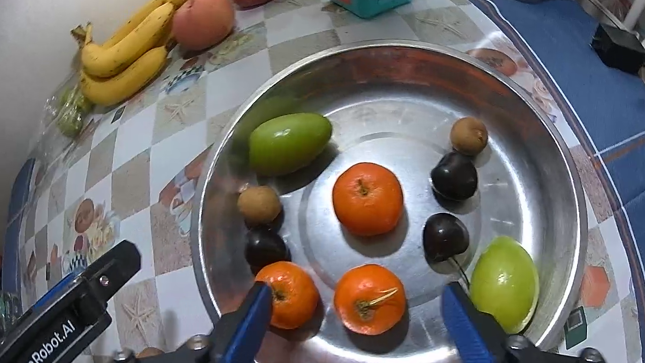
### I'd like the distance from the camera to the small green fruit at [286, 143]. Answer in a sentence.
Measured from the camera, the small green fruit at [286, 143] is 16.1 centimeters away.

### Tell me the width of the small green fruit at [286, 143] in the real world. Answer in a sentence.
For the small green fruit at [286, 143], the width is 3.5 centimeters.

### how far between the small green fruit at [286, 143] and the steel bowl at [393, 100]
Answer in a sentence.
A string stretched from the small green fruit at [286, 143] to the steel bowl at [393, 100] would measure 8.6 centimeters.

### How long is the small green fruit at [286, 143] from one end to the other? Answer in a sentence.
The overall length of the small green fruit at [286, 143] works out to 5.2 centimeters.

